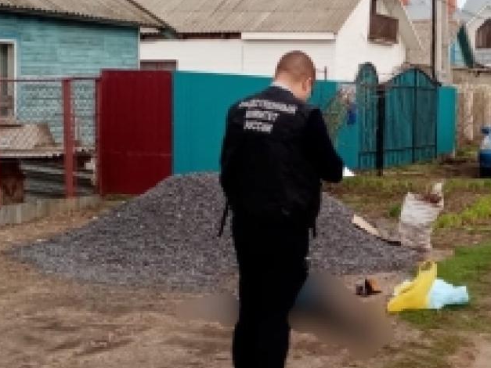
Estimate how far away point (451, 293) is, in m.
8.297
